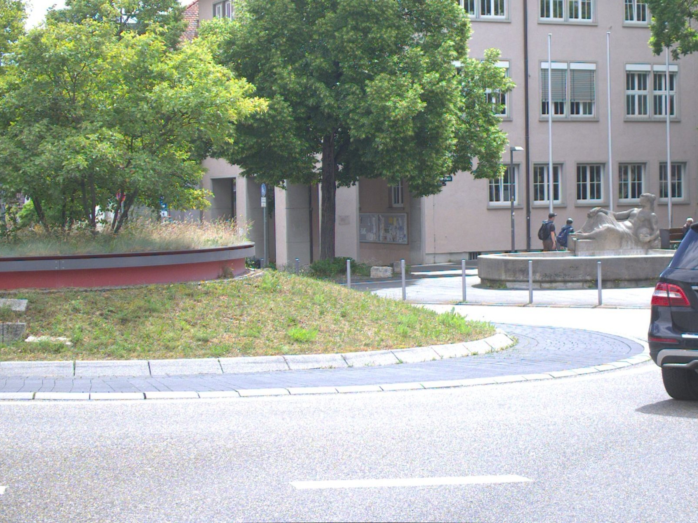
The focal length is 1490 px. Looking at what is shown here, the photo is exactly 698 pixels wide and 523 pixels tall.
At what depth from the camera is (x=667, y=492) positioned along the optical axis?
904cm

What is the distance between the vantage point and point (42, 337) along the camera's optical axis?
16.6 m

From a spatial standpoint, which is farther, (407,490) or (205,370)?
(205,370)

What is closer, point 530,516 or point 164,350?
point 530,516

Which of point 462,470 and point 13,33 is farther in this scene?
point 13,33

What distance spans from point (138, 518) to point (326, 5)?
130ft

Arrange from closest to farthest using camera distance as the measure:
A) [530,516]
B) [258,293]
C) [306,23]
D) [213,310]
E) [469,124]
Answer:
1. [530,516]
2. [213,310]
3. [258,293]
4. [306,23]
5. [469,124]

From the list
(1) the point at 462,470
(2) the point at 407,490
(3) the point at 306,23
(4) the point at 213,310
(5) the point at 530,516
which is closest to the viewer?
(5) the point at 530,516

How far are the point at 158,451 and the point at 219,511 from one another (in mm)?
2280

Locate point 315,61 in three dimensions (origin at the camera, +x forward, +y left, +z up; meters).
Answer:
(42.91, 0.96, 5.70)

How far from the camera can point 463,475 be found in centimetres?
948

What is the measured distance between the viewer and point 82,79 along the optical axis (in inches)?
757

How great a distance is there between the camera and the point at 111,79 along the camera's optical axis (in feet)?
61.5

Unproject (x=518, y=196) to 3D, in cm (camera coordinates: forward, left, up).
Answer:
(5554, -630, 239)

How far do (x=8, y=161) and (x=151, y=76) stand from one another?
2.24 m

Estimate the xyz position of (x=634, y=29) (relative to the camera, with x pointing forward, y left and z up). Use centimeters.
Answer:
(5706, -1093, 881)

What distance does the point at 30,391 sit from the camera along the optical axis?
47.8 feet

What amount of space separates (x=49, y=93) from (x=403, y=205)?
38.8 metres

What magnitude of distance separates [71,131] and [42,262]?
1.82m

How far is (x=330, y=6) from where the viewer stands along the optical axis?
43.4 metres

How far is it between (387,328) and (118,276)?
342 cm

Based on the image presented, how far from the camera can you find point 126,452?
10.3 meters

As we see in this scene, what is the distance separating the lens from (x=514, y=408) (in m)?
13.5
